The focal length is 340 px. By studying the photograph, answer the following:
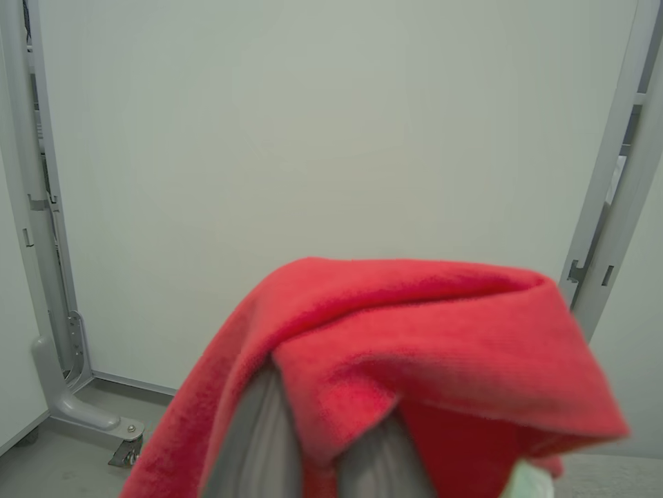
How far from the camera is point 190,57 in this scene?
0.538m

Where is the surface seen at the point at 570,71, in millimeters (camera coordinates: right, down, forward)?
(341, -252, 491)

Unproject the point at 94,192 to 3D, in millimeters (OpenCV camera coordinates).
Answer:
(-475, -113, 638)

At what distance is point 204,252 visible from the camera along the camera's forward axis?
64.7cm

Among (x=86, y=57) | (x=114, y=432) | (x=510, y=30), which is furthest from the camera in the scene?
(x=114, y=432)

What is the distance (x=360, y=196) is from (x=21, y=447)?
0.873m

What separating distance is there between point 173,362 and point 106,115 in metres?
0.528

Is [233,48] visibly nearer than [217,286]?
Yes

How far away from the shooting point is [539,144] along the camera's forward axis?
0.524m

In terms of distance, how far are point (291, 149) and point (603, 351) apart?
63.4cm

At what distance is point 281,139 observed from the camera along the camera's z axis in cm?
56.4

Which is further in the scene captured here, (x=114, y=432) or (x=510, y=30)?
(x=114, y=432)

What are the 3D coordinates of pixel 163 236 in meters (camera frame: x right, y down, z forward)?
(-0.334, -0.025, 0.648)

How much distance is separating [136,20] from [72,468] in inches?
33.51

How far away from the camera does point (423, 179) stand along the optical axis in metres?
0.559

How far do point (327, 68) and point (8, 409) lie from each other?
2.702ft

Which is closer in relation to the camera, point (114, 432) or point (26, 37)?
point (26, 37)

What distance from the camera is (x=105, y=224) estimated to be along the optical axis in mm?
657

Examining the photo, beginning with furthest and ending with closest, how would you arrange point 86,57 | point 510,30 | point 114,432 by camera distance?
point 114,432
point 86,57
point 510,30

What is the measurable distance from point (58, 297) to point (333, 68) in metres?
0.736

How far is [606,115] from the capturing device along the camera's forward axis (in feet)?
1.646

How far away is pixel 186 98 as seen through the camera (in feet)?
1.839

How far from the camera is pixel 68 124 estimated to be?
60.0 centimetres
